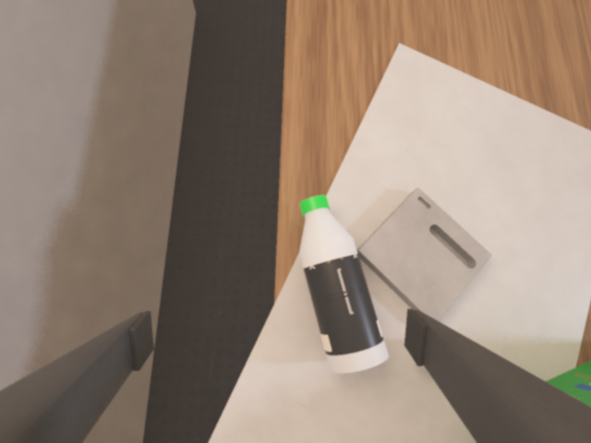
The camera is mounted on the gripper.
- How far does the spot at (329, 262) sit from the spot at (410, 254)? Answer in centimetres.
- Around 10.3 centimetres.
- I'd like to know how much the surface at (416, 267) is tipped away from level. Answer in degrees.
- Around 0 degrees.
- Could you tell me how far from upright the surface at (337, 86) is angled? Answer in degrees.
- Around 90 degrees.
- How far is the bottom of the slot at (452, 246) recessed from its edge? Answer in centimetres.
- Around 1.5 centimetres.
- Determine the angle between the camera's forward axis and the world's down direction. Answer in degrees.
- Around 14 degrees.
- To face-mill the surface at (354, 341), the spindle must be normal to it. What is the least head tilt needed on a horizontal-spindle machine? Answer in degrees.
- Around 80 degrees.
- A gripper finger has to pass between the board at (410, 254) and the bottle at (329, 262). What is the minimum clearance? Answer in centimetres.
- Around 0.8 centimetres.
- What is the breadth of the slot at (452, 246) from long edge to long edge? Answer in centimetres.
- Around 1.3 centimetres.
